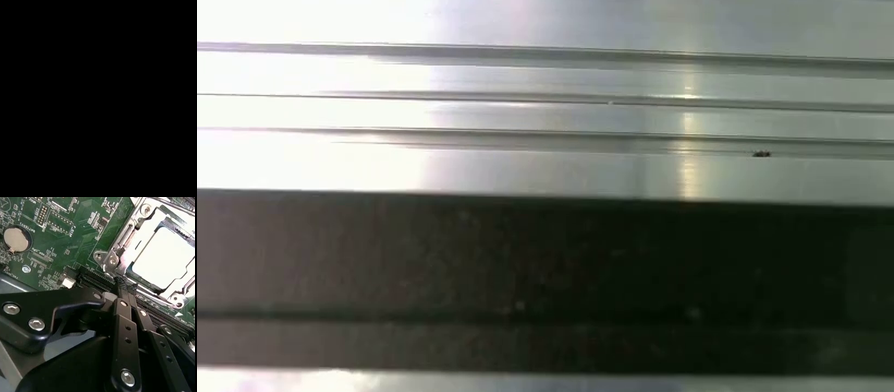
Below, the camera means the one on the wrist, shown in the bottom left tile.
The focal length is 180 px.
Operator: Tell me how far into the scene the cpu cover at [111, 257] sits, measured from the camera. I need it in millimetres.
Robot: 150 millimetres
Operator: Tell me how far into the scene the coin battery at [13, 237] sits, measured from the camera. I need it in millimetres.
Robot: 145 millimetres
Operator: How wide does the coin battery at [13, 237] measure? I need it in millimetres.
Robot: 23 millimetres
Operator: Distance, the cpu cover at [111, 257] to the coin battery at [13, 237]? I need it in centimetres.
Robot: 8.3 centimetres
